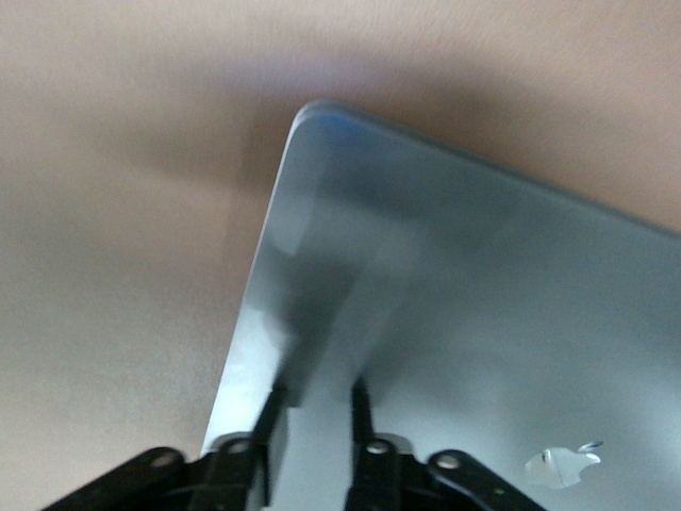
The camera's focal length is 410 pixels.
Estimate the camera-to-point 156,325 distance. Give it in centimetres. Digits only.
15.4
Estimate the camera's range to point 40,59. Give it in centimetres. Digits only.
10.8
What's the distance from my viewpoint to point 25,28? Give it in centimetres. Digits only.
10.4
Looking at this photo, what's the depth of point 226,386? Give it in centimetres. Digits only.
16.5
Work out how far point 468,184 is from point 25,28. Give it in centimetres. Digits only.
12.5
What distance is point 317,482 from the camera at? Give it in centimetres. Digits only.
19.8
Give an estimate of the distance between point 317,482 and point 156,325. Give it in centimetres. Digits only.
11.0
